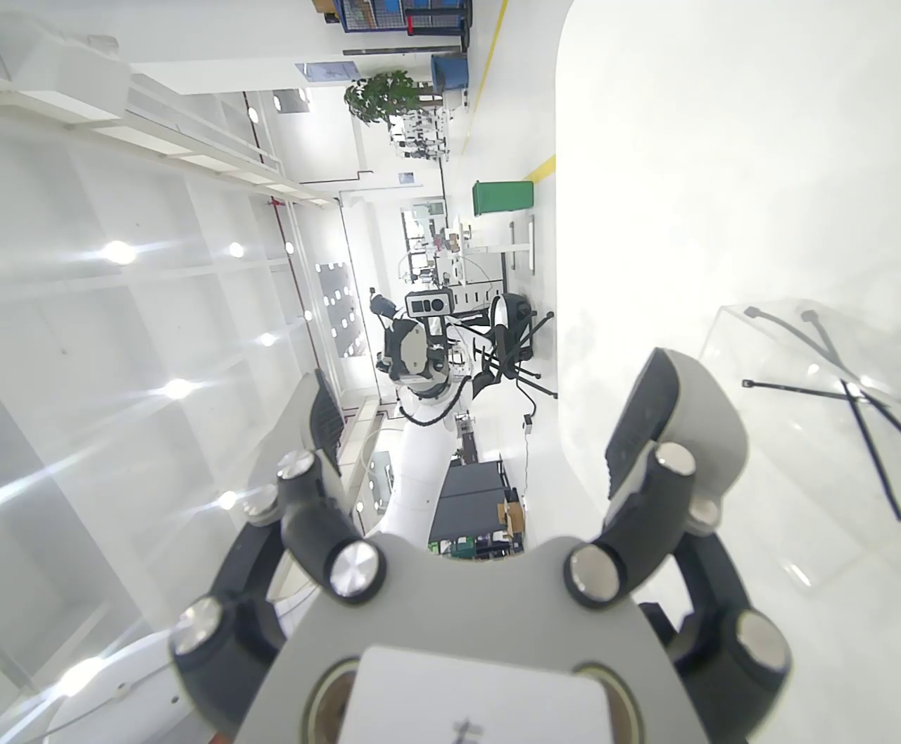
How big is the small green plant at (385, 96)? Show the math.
True size ~ 103.6 cm
Opposite edges: (349, 107), (417, 87)
Size in the image = sqrt((417 - 349)**2 + (107 - 87)**2) = 71 px
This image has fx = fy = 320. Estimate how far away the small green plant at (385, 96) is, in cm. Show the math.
Depth = focal length * true size / size in the image = 320 * 103.6 / 71 = 466.9 cm
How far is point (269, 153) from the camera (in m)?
6.33
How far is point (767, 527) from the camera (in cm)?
17.8
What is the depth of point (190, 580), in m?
4.46
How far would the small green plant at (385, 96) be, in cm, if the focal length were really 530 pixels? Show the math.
Depth = focal length * true size / size in the image = 530 * 103.6 / 71 = 773.4 cm
